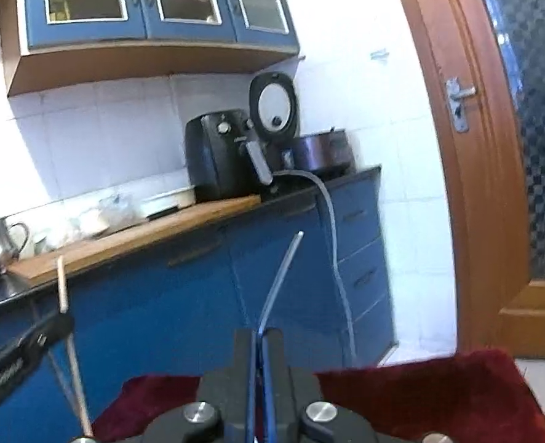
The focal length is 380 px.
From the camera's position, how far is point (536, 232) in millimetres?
1051

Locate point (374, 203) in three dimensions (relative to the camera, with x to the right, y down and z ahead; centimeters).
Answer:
(39.5, -7.2, 142.8)

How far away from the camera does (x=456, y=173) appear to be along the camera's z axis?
1.191 m

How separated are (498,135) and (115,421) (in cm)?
127.5

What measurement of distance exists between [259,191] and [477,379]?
904mm

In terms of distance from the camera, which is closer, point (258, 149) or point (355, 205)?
point (258, 149)

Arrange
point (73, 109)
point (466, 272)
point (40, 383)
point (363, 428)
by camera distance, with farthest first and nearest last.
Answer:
point (466, 272) > point (73, 109) > point (40, 383) > point (363, 428)

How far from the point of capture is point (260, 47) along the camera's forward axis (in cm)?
130.6

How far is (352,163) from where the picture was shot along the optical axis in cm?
143.6

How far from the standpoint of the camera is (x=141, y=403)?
485mm

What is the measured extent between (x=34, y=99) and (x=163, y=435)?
126.5 cm

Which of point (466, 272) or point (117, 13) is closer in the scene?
point (117, 13)

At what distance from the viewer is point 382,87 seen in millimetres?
1315

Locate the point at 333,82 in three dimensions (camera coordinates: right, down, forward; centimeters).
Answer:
(25.0, -56.4, 144.1)

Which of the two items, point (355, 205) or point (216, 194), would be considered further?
point (355, 205)

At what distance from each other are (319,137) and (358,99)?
0.263 metres

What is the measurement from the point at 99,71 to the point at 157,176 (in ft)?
1.446

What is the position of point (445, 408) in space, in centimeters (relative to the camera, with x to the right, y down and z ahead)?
(19.6, 20.4, 35.2)

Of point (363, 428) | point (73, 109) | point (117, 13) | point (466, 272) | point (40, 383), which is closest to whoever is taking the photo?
point (363, 428)

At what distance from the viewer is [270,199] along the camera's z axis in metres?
1.003

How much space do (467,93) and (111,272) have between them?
1.159 meters

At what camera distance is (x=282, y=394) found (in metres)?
0.085

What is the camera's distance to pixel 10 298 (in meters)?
0.514
